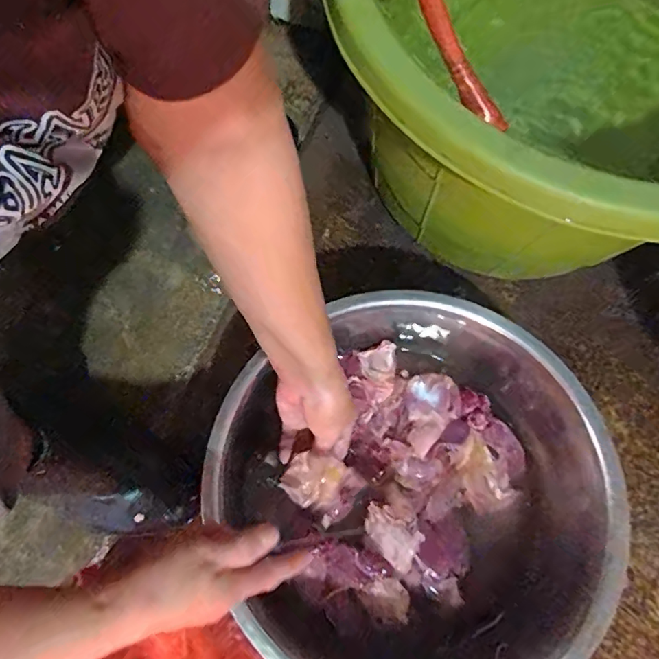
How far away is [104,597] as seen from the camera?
0.981 feet

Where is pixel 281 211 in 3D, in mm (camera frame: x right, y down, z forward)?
(-34, -81, 348)

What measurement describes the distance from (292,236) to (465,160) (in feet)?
0.444

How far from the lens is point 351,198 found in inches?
26.43

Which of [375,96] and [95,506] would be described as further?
[95,506]

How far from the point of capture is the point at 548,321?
650 millimetres

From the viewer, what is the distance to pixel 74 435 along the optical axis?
1.615ft

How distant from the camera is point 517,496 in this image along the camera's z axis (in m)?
0.551

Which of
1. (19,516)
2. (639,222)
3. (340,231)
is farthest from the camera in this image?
(340,231)

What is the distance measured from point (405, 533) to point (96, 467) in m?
0.319

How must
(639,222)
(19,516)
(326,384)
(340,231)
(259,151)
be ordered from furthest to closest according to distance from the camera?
(340,231)
(19,516)
(326,384)
(639,222)
(259,151)

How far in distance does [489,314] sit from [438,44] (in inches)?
9.46

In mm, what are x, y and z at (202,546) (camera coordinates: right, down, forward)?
(-88, 149, 341)

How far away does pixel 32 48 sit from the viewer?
0.185 metres

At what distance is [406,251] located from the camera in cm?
66.6

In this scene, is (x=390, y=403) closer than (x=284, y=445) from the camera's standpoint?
No

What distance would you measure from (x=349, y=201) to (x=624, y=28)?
0.319 meters

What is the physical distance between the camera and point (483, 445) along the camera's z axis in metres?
0.560

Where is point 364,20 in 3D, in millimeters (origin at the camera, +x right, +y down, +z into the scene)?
(25, -232, 391)

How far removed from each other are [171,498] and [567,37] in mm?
608

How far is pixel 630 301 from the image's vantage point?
63.3cm

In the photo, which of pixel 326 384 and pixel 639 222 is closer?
pixel 639 222

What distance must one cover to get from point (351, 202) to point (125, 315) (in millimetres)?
319
